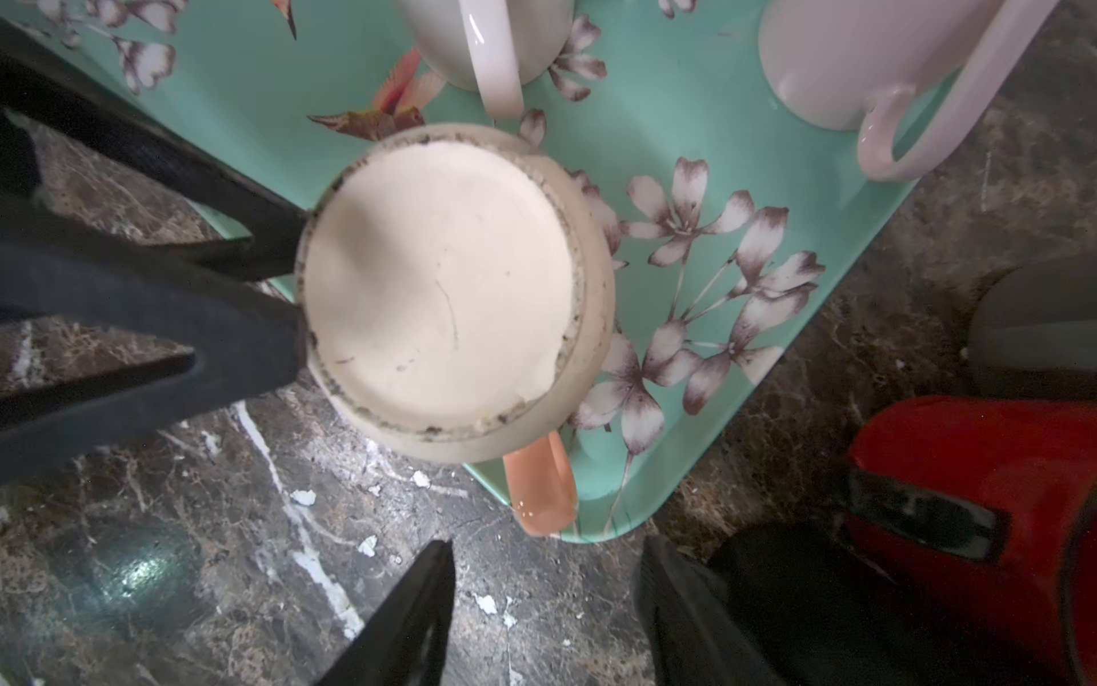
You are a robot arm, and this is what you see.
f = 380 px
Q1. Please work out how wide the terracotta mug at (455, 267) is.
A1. 7.5 centimeters

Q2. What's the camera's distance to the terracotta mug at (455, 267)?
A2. 9.1 centimeters

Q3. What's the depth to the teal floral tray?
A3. 18.2 centimeters

